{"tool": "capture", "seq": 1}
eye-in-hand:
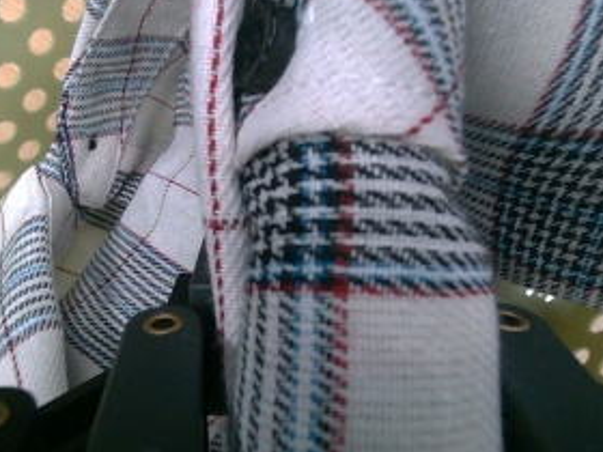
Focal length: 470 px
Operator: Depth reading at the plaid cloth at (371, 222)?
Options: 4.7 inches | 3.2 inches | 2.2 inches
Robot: 2.2 inches
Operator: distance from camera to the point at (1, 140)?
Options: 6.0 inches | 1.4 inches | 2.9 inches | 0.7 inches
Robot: 6.0 inches
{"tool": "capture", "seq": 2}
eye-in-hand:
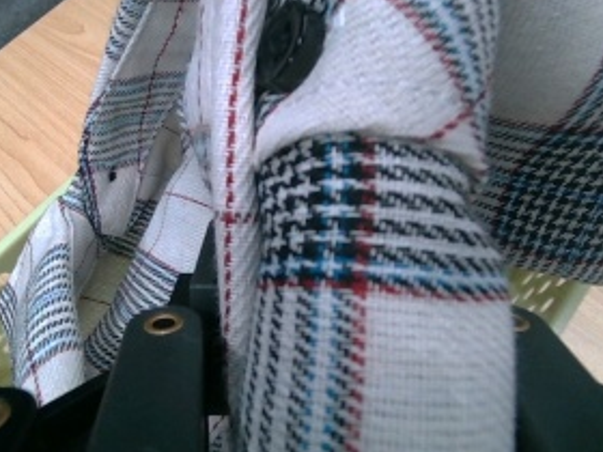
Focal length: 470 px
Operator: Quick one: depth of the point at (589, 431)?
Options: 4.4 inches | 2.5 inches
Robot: 2.5 inches
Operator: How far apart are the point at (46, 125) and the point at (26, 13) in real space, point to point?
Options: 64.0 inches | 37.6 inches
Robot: 37.6 inches
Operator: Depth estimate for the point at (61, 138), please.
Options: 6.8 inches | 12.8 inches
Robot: 12.8 inches
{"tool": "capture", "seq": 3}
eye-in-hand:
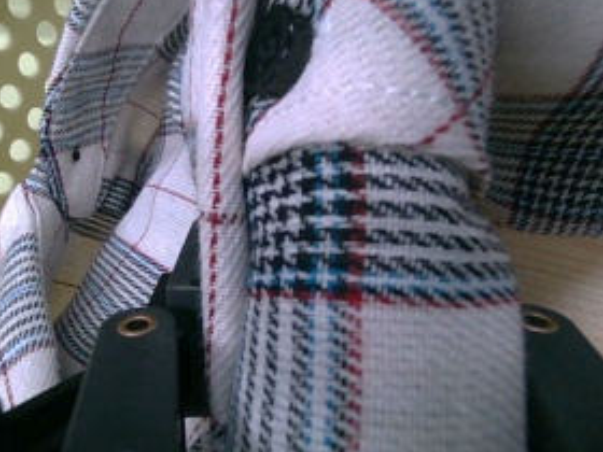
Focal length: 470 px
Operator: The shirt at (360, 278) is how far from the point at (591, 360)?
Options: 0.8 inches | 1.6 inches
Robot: 1.6 inches
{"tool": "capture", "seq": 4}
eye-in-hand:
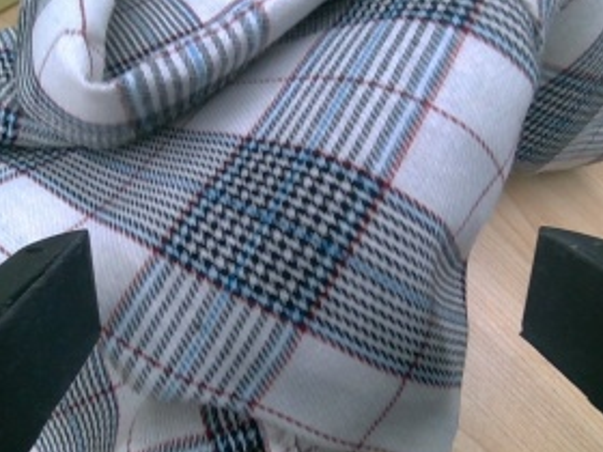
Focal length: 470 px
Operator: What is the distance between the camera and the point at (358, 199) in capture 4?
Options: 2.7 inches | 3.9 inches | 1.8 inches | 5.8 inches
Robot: 3.9 inches
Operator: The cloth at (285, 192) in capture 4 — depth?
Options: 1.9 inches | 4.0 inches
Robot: 4.0 inches
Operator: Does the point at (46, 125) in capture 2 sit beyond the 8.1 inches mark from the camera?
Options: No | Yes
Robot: Yes
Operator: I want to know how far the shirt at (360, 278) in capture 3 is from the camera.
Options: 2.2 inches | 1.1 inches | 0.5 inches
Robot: 2.2 inches
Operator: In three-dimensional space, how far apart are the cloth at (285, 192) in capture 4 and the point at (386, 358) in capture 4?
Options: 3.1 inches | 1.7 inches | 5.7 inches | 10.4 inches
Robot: 1.7 inches
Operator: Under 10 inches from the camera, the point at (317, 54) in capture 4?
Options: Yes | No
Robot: Yes
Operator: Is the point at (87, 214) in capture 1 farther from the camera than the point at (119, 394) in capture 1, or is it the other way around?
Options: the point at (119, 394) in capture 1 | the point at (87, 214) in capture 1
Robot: the point at (87, 214) in capture 1
